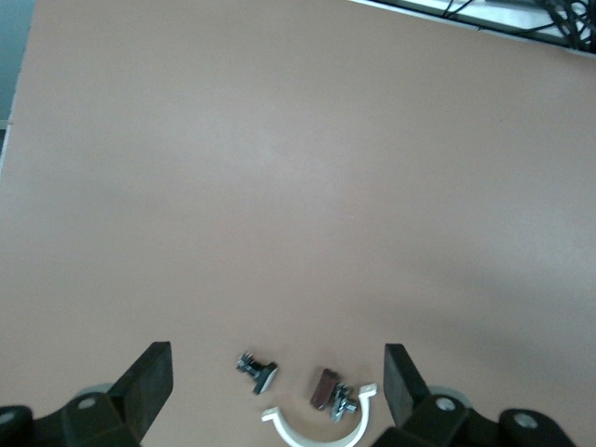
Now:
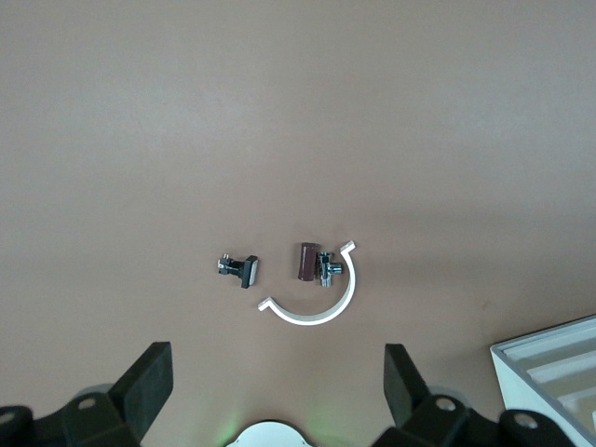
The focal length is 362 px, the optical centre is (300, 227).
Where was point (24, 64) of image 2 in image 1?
[135, 134]
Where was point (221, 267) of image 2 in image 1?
[240, 364]
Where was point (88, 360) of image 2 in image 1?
hidden
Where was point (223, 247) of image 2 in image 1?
[248, 344]
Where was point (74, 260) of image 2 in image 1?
[115, 308]
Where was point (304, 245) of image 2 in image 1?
[325, 372]
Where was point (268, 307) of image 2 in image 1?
[271, 420]
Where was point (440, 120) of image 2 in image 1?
[502, 296]
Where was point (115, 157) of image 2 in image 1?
[180, 232]
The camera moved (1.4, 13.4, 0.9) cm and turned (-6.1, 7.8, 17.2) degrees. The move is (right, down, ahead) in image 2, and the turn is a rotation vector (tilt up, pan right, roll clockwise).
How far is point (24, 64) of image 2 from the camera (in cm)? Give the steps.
In image 1: (135, 134)
Lens distortion: small
Without the rotation = (135, 134) rotated by (6.1, -7.8, -17.2) degrees = (37, 150)
Parallax in y = 150 − 64 = 86 px
Pixels from centre = 150 − 227 = -77 px
Depth = (focal length × move down − pixels from centre × move ahead) / parallax = (362 × 13.4 − (-77) × 0.9) / 86 = (4850.8 − (-69.3)) / 86 = 4920.1 / 86 = 57.2 cm
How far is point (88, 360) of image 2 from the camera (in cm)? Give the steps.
In image 1: hidden, so can't triangulate
Depth ≈ 66.6 cm
